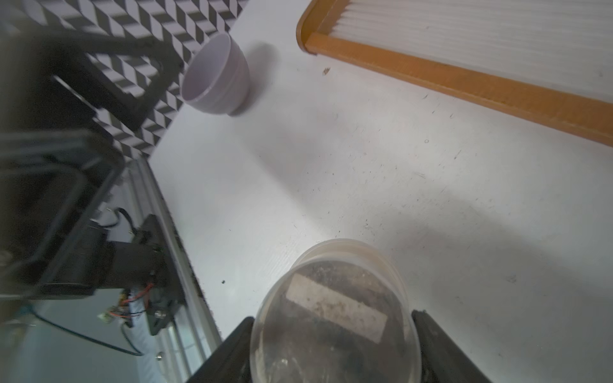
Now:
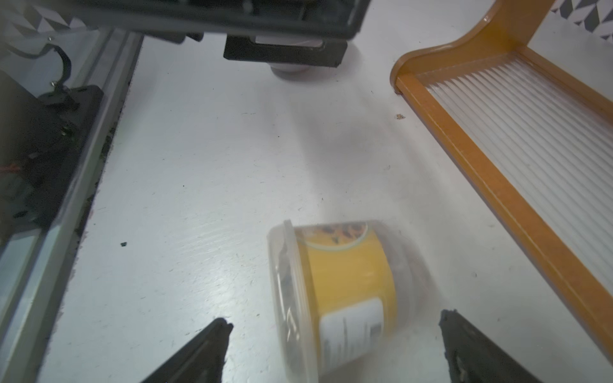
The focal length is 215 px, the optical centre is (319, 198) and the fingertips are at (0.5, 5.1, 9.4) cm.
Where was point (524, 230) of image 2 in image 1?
[437, 84]
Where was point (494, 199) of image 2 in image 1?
[410, 78]
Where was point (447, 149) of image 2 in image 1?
[367, 68]
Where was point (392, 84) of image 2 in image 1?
[306, 51]
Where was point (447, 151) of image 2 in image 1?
[369, 69]
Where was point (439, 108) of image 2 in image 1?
[344, 42]
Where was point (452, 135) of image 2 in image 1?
[362, 56]
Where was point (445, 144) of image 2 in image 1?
[362, 66]
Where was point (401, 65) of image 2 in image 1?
[300, 33]
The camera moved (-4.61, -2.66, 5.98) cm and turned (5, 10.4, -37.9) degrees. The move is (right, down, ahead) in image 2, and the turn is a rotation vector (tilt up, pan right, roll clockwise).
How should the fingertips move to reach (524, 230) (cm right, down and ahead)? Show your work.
Match in image 1: (437, 84)
Lens distortion: small
Corrected for the turn = (437, 84) rotated by (-5, -10.4, 37.9) degrees = (423, 188)
Disparity in x = 423 - 524 = -101 px
Pixels from centre = 423 - 319 = 104 px
Depth = (focal length × move right - pixels from centre × move ahead) / disparity = (215 × (-4.61) - 104 × 5.98) / (-101) = (-991.15 - 621.92) / (-101) = -1613.07 / (-101) = 16.0 cm
Right of the camera ≈ 15.3 cm
Down from the camera ≈ 2.2 cm
Offset = (right, down, depth) - fingertips = (15.3, 2.2, 16.0) - (0.5, 5.1, 9.4) = (14.8, -2.9, 6.6) cm
Between the fingers? no
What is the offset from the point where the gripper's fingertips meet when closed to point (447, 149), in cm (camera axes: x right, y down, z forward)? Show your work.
Match in image 1: (367, 68)
Lens distortion: small, but non-square pixels can throw off triangulation
Estimated depth ≈ 20.7 cm
Right of the camera ≈ 12.3 cm
Down from the camera ≈ -4.5 cm
Offset = (right, down, depth) - fingertips = (12.3, -4.5, 20.7) - (0.5, 5.1, 9.4) = (11.8, -9.6, 11.3) cm
Between the fingers? no
